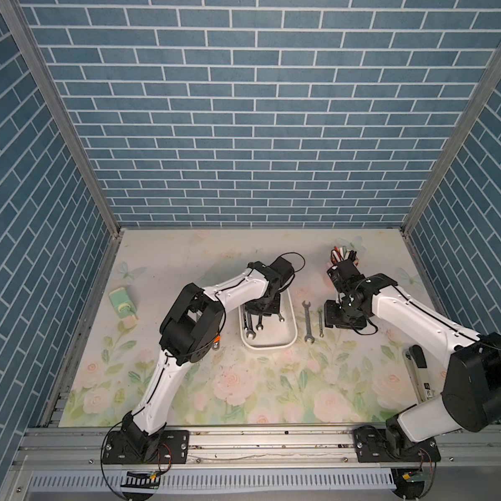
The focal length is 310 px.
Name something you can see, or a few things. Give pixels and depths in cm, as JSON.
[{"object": "silver double open-end wrench", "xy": [308, 337], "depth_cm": 93.3}, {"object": "green sponge block", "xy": [122, 303], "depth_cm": 93.4}, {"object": "aluminium base rail", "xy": [269, 449], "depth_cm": 76.1}]
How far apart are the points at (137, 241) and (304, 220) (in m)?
0.670
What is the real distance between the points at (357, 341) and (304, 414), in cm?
27.4
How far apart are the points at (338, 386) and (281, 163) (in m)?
0.711
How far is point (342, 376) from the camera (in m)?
0.868
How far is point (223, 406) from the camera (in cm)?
81.7
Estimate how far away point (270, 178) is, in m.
1.088
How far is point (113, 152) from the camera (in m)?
1.010
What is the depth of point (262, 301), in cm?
82.7
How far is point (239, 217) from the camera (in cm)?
122.6
